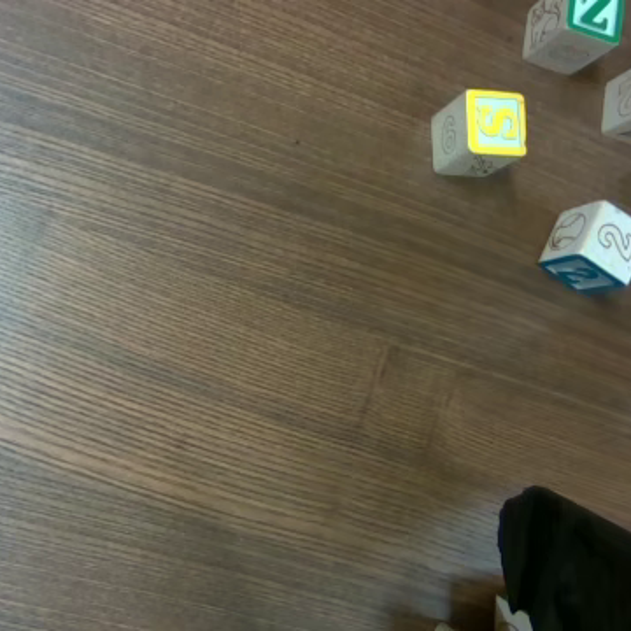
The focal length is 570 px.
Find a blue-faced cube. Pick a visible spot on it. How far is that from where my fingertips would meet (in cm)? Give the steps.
Where the fingertips would meet: at (237, 518), depth ≈ 9.5 cm
Blue-faced cube: at (596, 244), depth ≈ 26.0 cm
Ahead = object depth − fingertip depth = 26.0 − 9.5 = 16.5 cm
Right of the fingertips ≈ 16.4 cm
Down from the fingertips ≈ -6.7 cm
Straight-line distance = √(ahead² + right² + down²) = √(16.5² + 16.4² + (-6.7)²) = 24.2 cm
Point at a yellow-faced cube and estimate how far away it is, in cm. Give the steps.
Pixel: (479, 137)
Edge pixels: (432, 133), (524, 133)
Size in pixels = 524 − 432 = 92 px
Actual size ≈ 4.1 cm
Distance from the camera = focal length × actual size / size in pixels = 570 × 4.1 / 92 = 25.4 cm
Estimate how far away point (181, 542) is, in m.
0.243
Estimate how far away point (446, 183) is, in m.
0.282
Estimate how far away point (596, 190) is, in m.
0.298
